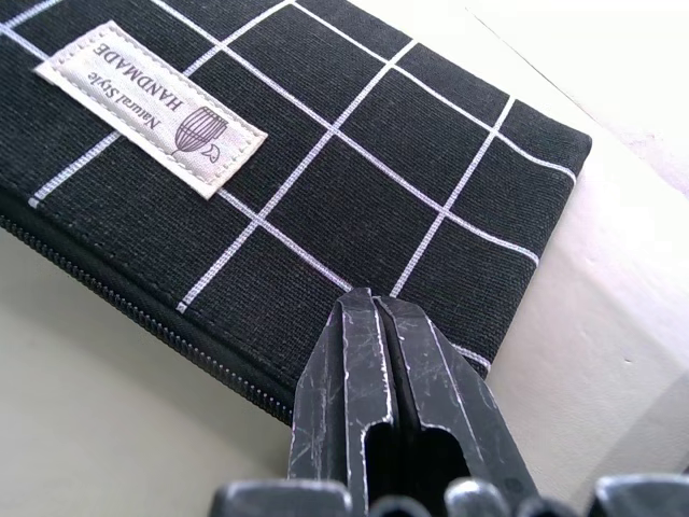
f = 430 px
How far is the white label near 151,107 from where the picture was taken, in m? approx. 0.111 m
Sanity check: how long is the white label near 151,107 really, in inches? approx. 2.3 in
